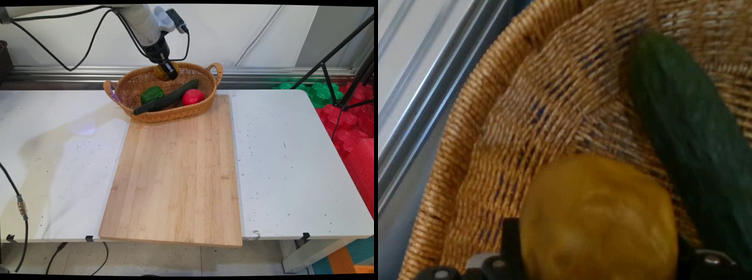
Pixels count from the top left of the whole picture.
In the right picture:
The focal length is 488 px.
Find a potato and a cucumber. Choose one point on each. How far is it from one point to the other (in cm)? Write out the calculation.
Potato: at (598, 234), depth: about 13.6 cm
Cucumber: at (696, 134), depth: about 24.1 cm
Difference in the image plane: about 7.7 cm
Depth difference = 24.1 - 13.6 = 10.5 cm
Straight-line distance = sqrt(difference in the image plane^2 + depth difference^2) = sqrt(7.7^2 + 10.5^2) = 13.0 cm
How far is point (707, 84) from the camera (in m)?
0.25
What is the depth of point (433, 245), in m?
0.25
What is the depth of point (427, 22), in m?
0.39
